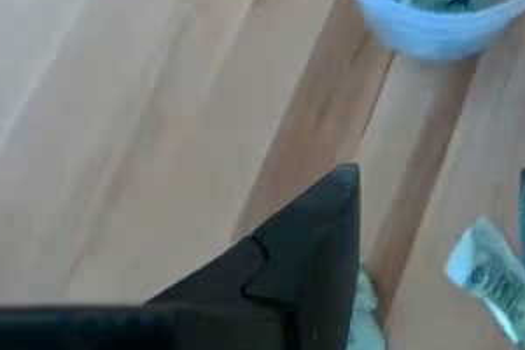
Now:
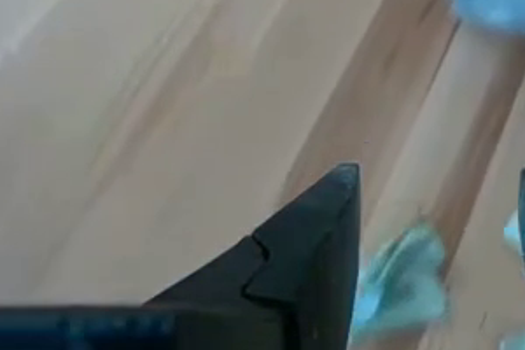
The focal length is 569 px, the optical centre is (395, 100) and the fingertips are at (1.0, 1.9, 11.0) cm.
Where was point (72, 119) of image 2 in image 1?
[57, 191]
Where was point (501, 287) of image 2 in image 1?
[442, 324]
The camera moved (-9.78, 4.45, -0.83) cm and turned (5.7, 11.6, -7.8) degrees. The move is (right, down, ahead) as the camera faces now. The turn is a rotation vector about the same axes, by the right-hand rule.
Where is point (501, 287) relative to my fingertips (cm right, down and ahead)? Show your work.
In image 1: (442, 324)
Lens distortion: small
With the camera's turn undone = (442, 324) rotated by (-5.7, -11.6, 7.8) degrees = (289, 391)
Shift in x = 289 − 501 = -212 px
Pixels from centre = 289 − 395 = -106 px
Depth = (focal length × move right − pixels from centre × move ahead) ÷ shift = (569 × (-9.78) − (-106) × (-0.83)) ÷ (-212) = (-5564.82 − 87.98) ÷ (-212) = -5652.8 ÷ (-212) = 26.7 cm
Right of the camera = (x − centre x) × depth ÷ focal length = (501 − 395) × 26.7 ÷ 569 = 5.0 cm
Down from the camera = (y − centre y) × depth ÷ focal length = (287 − 100) × 26.7 ÷ 569 = 8.8 cm
From the fingertips = (right, down, depth) − fingertips = (5.0, 8.8, 26.7) − (1.0, 1.9, 11.0) = (4.0, 6.9, 15.7) cm
Between the fingers? no
